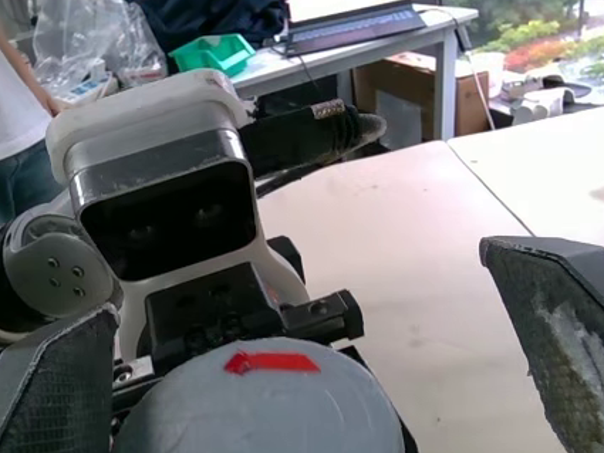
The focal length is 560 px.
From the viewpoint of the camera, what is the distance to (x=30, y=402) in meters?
0.065

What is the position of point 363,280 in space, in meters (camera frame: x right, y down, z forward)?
(0.049, 0.044, 0.453)

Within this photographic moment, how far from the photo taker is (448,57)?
1233 mm

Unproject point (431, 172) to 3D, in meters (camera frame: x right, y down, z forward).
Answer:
(0.141, -0.058, 0.630)

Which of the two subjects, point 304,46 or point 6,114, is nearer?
point 6,114

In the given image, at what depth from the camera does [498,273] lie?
10.1 centimetres

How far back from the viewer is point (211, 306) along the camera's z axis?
0.149 meters

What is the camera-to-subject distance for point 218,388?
95mm

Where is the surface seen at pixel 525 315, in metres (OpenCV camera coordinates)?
(0.035, 0.014, 0.091)

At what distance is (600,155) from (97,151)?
0.579m

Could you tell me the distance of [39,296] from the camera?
25.1 centimetres

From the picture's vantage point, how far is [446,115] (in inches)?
51.43

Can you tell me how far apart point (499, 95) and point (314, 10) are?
0.469 meters

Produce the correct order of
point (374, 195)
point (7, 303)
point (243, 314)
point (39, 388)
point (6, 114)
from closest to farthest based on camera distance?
1. point (39, 388)
2. point (243, 314)
3. point (7, 303)
4. point (374, 195)
5. point (6, 114)

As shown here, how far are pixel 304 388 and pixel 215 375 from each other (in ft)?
0.054

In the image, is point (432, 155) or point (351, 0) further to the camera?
point (351, 0)

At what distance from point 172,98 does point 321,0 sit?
4.154 ft

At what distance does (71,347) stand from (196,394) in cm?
2.5

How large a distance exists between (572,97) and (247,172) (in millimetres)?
1303

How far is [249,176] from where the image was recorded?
131 millimetres

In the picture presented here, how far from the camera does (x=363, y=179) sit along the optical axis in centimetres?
62.6

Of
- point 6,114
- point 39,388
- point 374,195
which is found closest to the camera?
point 39,388

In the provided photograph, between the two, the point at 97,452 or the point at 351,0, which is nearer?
the point at 97,452
